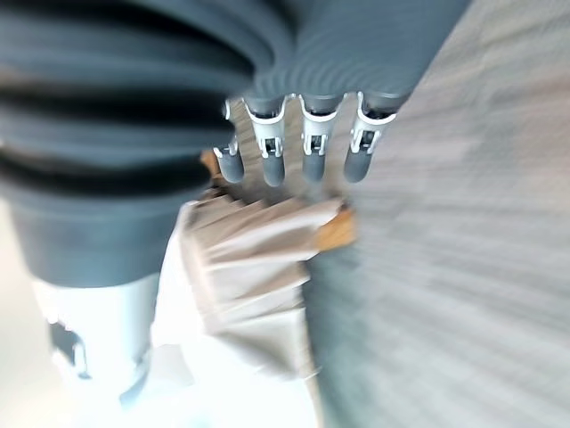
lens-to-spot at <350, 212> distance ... 95.2 cm.
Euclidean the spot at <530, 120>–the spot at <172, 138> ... 66.6 cm.
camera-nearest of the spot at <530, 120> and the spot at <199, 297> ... The spot at <530, 120>.
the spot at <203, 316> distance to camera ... 87.7 cm.
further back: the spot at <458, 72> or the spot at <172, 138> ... The spot at <458, 72>.
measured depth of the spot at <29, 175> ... 6.4 cm.
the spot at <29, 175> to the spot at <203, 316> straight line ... 87.7 cm.
